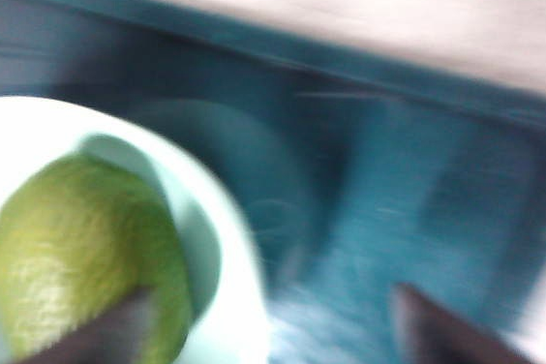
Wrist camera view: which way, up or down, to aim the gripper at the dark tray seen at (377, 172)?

up

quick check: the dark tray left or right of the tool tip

right

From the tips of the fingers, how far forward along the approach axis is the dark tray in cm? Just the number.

3.9

